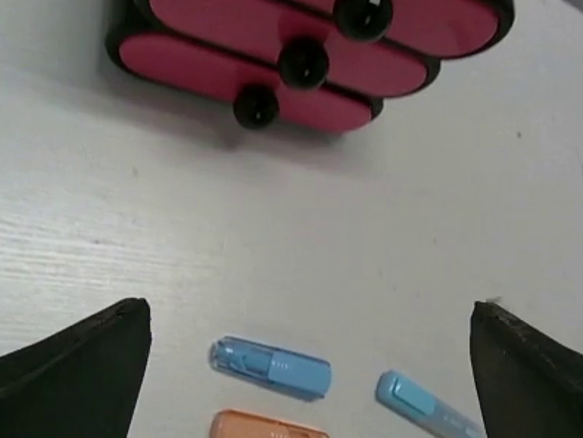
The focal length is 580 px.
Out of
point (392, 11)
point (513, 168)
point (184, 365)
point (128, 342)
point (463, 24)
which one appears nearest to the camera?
point (128, 342)

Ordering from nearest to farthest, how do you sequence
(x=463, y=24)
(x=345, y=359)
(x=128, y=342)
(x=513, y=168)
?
(x=128, y=342) → (x=463, y=24) → (x=345, y=359) → (x=513, y=168)

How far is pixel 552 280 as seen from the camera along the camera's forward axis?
0.57 metres

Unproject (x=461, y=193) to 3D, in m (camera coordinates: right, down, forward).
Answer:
(0.157, -0.023, 0.526)

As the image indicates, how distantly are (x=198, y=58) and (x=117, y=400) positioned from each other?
0.877 feet

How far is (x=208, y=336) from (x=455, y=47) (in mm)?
233

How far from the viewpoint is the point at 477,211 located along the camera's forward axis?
1.747ft

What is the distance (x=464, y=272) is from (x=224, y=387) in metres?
0.25

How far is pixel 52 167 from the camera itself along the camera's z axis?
13.69 inches

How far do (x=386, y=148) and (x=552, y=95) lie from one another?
0.930ft

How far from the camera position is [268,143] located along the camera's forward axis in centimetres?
43.0

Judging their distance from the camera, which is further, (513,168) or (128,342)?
(513,168)

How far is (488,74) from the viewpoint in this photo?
0.59 metres

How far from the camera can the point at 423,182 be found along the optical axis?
50.4 cm

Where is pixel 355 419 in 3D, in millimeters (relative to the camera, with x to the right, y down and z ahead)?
(46, 145, 408)

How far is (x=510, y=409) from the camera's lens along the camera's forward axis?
0.11 metres

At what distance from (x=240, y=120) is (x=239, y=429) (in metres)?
0.20

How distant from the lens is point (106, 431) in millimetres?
124

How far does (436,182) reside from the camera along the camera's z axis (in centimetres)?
51.3

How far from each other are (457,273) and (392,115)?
0.15m

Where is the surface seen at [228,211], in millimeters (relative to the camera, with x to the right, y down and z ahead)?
(-42, -5, 399)

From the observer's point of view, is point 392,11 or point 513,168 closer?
point 392,11

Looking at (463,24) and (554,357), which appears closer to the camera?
(554,357)
